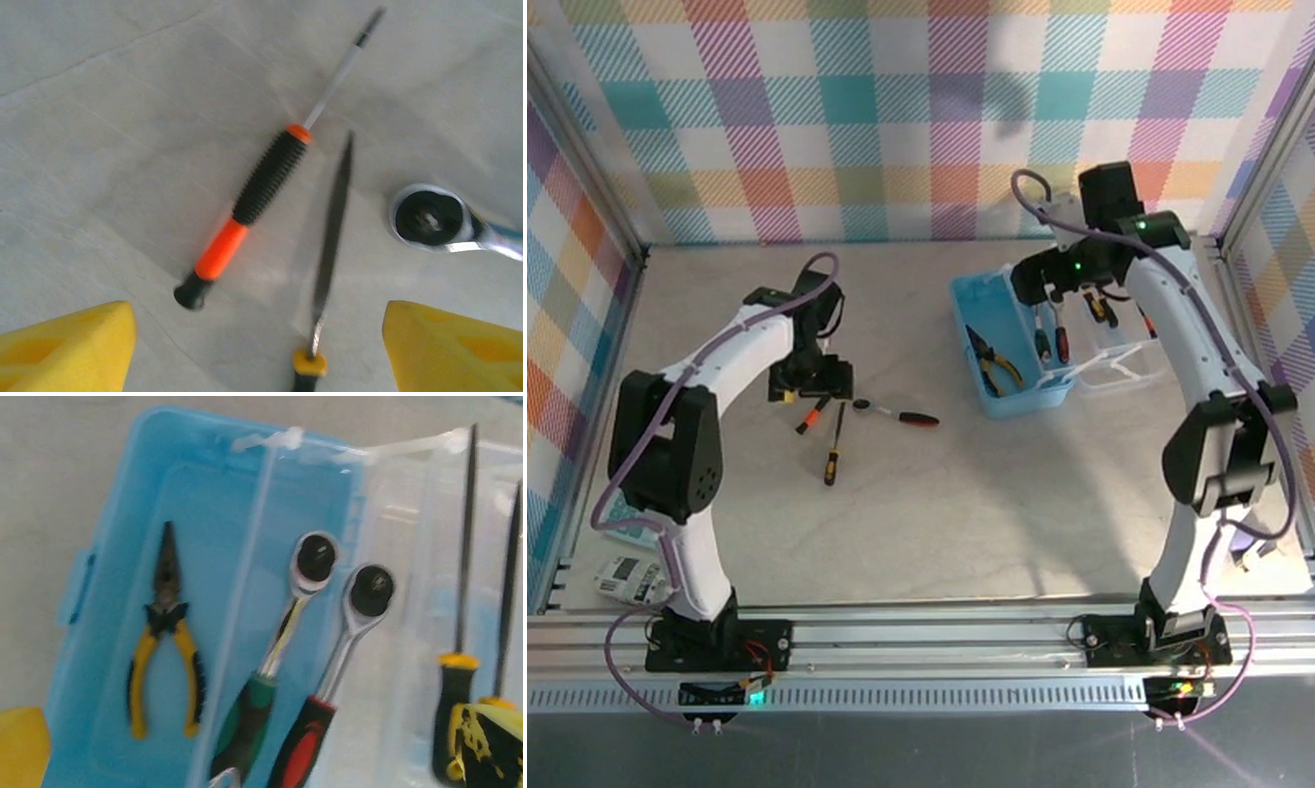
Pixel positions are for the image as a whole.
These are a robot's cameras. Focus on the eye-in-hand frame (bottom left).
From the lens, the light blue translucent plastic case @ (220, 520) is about 326 mm away.
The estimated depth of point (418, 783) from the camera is 304 mm.
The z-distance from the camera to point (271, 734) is 234 mm.
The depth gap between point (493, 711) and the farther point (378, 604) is 145 mm.
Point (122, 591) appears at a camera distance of 296 mm.
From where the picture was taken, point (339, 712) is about 310 mm away.
